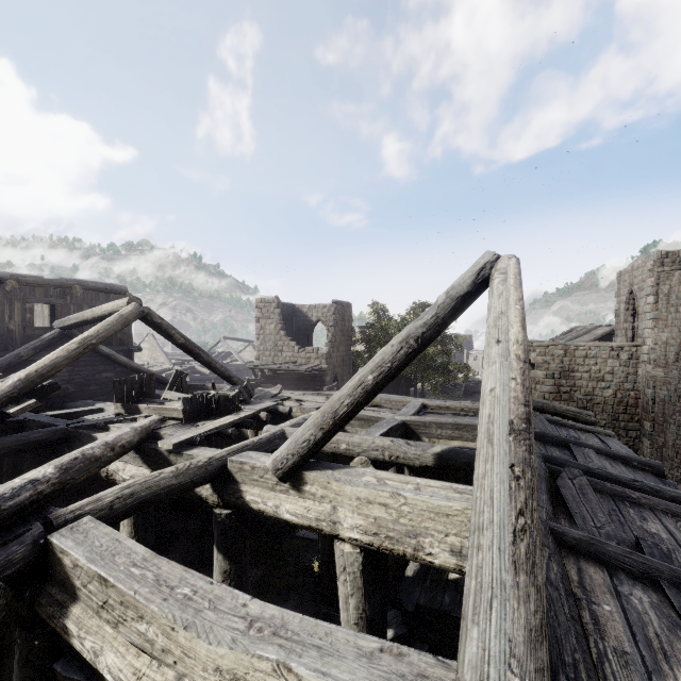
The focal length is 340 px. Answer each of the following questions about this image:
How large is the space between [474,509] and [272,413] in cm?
759

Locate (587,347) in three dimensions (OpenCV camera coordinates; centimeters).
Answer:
(1365, 38, 1878)

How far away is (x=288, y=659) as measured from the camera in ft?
6.82

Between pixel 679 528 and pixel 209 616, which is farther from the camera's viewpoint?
pixel 679 528

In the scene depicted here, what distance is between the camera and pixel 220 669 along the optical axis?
2.26 m

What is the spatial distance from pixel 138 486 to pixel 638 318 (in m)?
23.4

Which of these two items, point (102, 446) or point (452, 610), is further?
point (452, 610)

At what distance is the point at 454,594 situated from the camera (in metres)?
6.55

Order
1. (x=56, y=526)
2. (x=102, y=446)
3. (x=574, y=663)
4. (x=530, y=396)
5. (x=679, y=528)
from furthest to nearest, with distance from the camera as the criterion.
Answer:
(x=102, y=446) > (x=679, y=528) > (x=56, y=526) > (x=530, y=396) > (x=574, y=663)

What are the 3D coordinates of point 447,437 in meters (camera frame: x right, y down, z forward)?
(2.46, 2.24, 7.83)

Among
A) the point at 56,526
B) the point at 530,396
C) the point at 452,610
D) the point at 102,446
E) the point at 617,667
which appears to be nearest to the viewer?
the point at 617,667

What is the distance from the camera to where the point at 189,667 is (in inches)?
93.9

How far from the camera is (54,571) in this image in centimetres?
331

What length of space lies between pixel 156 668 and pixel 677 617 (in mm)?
3967

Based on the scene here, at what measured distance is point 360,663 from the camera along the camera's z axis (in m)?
2.03

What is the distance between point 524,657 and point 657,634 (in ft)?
5.41

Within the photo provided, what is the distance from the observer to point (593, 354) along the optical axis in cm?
1869

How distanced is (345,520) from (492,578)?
2893 mm

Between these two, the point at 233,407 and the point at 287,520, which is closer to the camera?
the point at 287,520

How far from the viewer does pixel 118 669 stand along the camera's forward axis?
103 inches

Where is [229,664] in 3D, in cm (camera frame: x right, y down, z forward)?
(-73, 213, 223)

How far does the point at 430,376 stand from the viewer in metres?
31.1

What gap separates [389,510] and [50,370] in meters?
7.84
